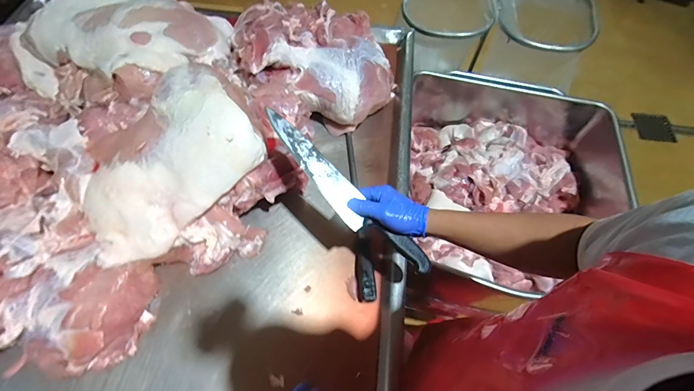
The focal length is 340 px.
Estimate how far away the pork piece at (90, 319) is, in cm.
58.5
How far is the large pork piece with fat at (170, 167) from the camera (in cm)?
63.1
